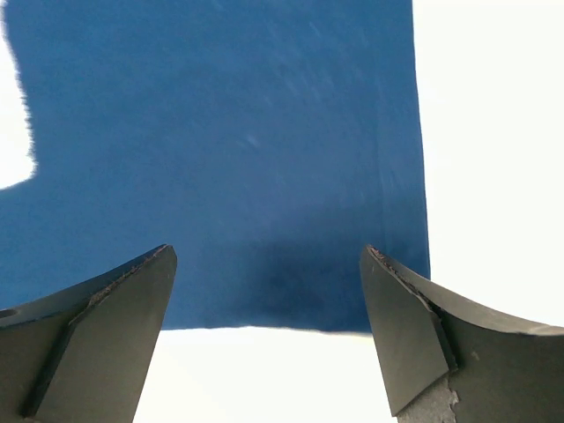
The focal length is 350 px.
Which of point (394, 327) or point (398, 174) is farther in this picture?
point (398, 174)

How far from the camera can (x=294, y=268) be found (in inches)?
9.01

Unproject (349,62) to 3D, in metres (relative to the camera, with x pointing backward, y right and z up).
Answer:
(-0.205, 0.040, 0.092)

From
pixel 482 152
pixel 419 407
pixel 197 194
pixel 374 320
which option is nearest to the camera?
pixel 419 407

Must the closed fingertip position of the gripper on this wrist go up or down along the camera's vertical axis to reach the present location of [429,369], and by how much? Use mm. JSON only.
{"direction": "down", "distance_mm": 20}

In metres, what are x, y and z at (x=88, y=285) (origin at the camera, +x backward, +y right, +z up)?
(-0.097, -0.055, -0.020)

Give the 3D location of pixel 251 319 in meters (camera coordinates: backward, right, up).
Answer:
(-0.239, -0.021, -0.071)

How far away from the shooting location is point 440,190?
0.21m

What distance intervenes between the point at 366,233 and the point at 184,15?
17.9 centimetres

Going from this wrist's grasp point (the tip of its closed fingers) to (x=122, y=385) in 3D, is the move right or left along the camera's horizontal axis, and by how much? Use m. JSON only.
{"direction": "left", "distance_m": 0.042}

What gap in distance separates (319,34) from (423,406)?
19.7cm

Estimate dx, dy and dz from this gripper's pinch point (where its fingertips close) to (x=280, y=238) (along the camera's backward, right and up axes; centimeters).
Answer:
(-7.8, 0.5, 0.2)

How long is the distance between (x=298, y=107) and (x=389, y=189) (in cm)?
7.6

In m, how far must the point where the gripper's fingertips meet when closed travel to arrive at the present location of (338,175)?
0.09

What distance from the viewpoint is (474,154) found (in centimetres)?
20.2

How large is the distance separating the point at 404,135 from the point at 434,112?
0.068 ft

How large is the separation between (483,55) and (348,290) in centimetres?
16.0

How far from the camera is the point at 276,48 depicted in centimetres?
21.0

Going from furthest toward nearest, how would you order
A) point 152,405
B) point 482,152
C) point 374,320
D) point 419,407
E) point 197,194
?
point 152,405 → point 197,194 → point 482,152 → point 374,320 → point 419,407

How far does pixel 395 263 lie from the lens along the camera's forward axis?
0.12m

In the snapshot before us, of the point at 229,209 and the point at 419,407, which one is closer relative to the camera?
the point at 419,407

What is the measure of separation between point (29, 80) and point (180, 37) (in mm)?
114

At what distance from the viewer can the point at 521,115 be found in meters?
0.20

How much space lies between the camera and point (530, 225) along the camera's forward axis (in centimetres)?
20.3

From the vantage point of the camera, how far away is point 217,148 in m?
0.22

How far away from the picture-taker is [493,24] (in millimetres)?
191
